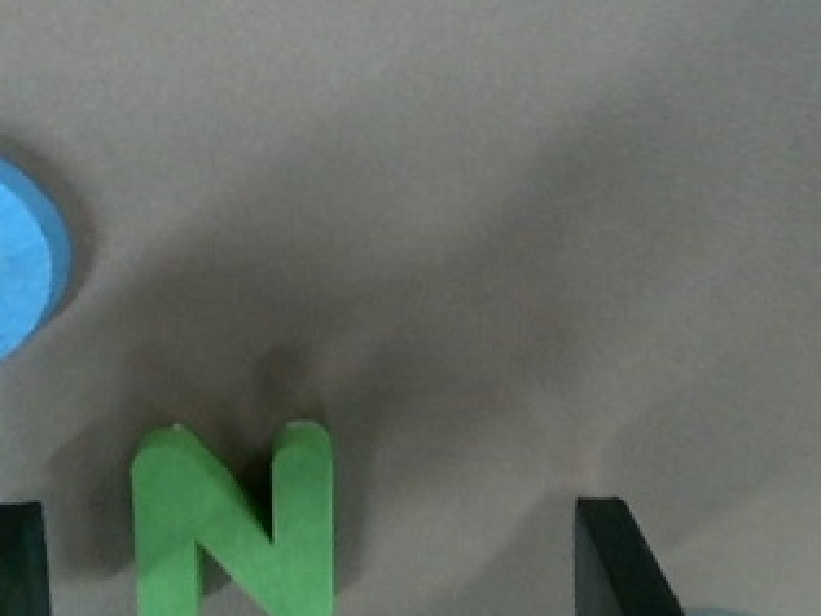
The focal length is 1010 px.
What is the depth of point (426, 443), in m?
0.154
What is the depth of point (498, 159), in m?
0.147
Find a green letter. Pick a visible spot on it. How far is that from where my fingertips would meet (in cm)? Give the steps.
Where the fingertips would meet: pixel (310, 526), depth ~ 16.4 cm
Green letter: pixel (195, 508), depth ~ 14.6 cm
Ahead = object depth - fingertip depth = 14.6 - 16.4 = -1.8 cm
Right of the fingertips ~ -1.6 cm
Down from the fingertips ~ -0.9 cm
Total distance = sqrt(ahead**2 + right**2 + down**2) = sqrt((-1.8)**2 + (-1.6)**2 + (-0.9)**2) = 2.6 cm
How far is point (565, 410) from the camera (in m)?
0.153
